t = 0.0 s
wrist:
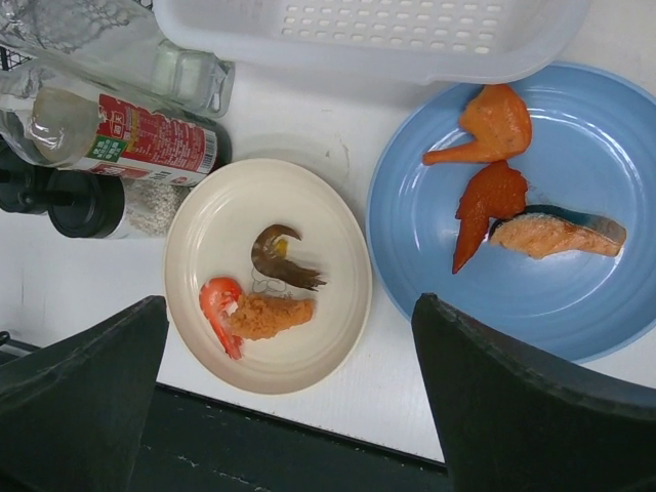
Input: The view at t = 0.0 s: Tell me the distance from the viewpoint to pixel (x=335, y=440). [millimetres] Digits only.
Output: 380
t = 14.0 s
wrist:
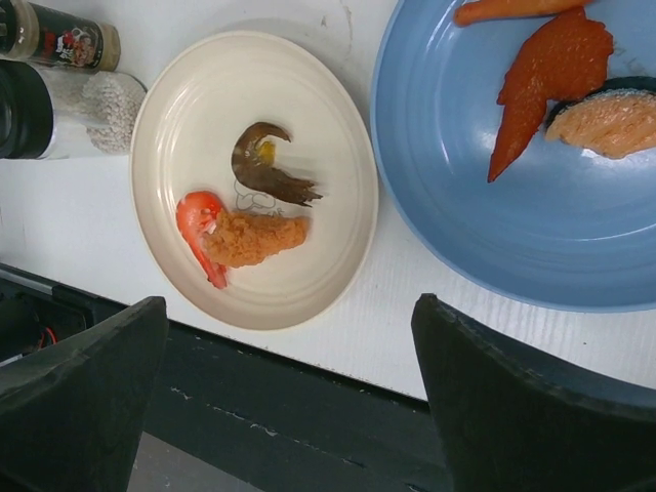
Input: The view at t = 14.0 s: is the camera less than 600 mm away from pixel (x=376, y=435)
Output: Yes
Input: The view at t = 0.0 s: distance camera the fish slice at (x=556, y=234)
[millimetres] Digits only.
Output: 301
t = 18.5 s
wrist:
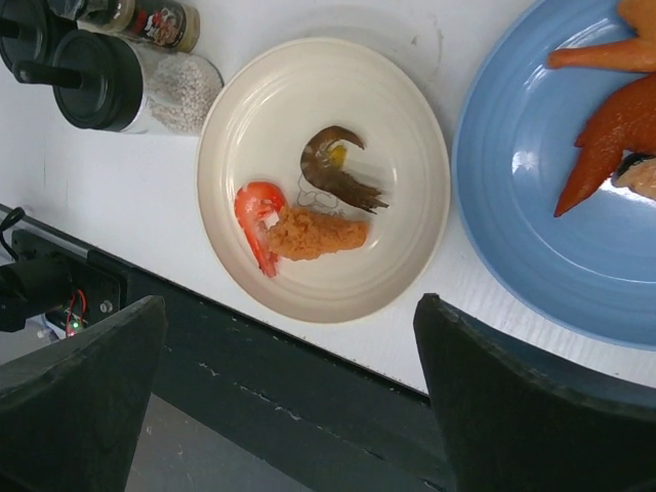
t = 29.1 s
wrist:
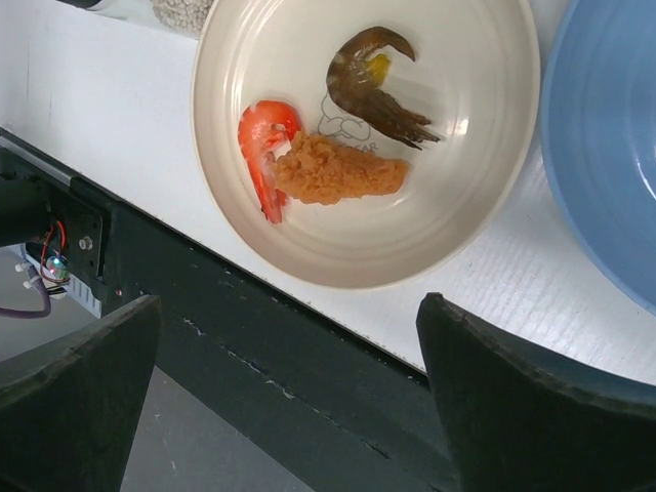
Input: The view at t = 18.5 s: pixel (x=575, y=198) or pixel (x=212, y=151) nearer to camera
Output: pixel (x=575, y=198)
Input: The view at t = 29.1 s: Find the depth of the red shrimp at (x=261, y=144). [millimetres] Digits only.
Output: 275
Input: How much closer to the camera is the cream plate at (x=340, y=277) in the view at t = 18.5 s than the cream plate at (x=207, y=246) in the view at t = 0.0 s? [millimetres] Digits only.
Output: 70
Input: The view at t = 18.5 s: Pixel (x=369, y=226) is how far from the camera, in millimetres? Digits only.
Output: 317
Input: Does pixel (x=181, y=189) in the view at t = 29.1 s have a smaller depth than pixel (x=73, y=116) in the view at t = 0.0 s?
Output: No
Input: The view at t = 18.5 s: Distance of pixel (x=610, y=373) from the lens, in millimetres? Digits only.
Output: 278
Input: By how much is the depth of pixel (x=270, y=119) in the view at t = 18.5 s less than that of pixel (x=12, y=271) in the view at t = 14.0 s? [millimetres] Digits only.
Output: 146
